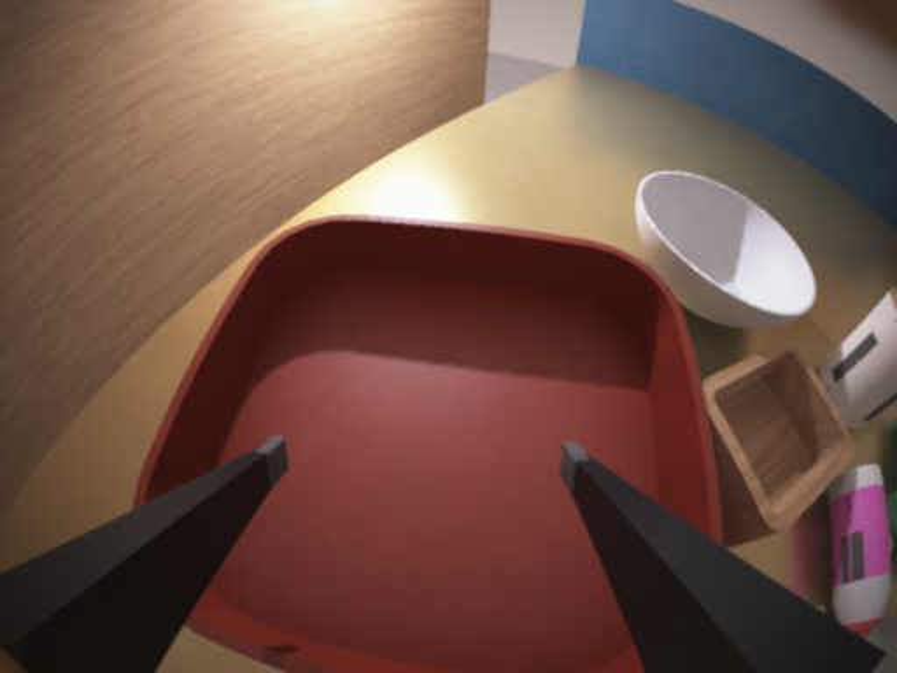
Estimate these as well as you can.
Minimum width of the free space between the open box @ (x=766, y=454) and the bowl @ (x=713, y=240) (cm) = 1
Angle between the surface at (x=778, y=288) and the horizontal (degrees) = 53
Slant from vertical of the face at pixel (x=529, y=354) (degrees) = 90
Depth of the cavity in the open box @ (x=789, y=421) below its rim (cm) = 4
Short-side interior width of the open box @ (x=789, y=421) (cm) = 8
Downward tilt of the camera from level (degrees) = 53
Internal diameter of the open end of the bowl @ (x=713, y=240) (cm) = 17
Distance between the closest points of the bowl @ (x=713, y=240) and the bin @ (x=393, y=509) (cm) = 2
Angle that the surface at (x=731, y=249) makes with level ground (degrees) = 45
